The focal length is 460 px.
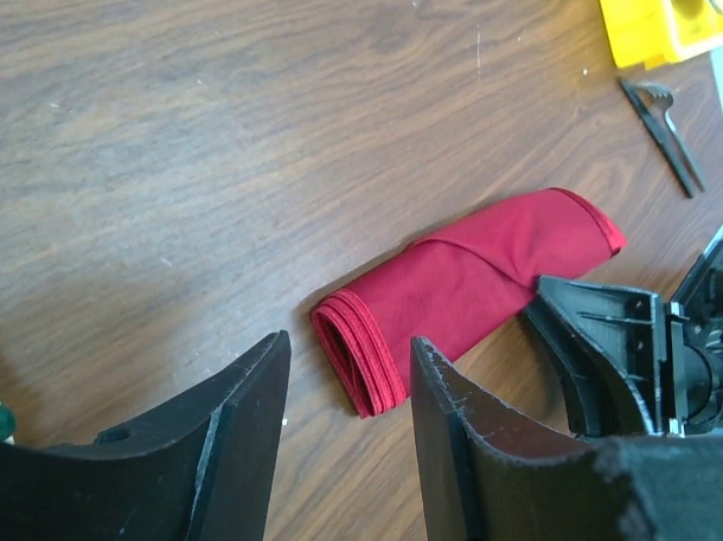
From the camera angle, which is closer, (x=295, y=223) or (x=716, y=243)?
(x=295, y=223)

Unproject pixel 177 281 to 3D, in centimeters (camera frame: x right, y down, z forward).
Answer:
(-8.7, 0.5, 22.1)

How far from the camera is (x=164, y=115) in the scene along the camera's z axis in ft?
0.724

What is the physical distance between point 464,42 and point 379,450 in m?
0.298

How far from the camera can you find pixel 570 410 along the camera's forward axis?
34.9cm

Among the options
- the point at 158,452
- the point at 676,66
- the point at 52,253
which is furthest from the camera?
the point at 676,66

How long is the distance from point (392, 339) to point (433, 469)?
0.554 ft

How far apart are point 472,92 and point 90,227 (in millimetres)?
275

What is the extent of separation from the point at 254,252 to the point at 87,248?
76 mm

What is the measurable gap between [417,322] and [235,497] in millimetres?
195

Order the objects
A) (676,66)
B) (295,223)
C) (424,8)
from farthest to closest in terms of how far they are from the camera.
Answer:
(676,66), (424,8), (295,223)

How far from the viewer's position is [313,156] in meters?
0.266

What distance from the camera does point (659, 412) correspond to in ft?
0.955

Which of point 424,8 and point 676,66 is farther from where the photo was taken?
point 676,66

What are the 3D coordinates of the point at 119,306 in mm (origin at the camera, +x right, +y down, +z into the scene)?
(-108, 16, 207)

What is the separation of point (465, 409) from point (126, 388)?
17.4 cm

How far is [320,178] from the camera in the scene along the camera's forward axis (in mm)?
268

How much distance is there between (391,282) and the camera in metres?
0.271

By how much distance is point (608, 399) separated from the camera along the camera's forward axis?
0.328 m

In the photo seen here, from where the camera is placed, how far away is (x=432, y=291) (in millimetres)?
281

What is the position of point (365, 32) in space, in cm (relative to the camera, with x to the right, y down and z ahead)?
(0.3, -15.2, 29.2)

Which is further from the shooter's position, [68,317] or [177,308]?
[177,308]

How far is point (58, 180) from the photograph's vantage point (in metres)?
0.196
